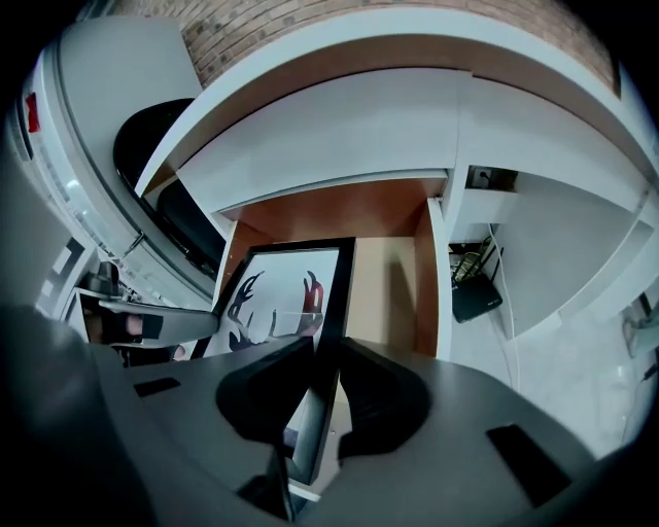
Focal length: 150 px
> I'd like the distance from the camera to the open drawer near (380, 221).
The depth is 20.0 cm.
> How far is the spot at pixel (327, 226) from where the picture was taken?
Around 23.0 cm.
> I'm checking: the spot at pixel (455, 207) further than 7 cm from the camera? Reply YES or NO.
YES.
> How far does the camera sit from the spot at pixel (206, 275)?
I'd say 37.7 cm.
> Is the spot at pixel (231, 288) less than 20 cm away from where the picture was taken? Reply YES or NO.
YES.
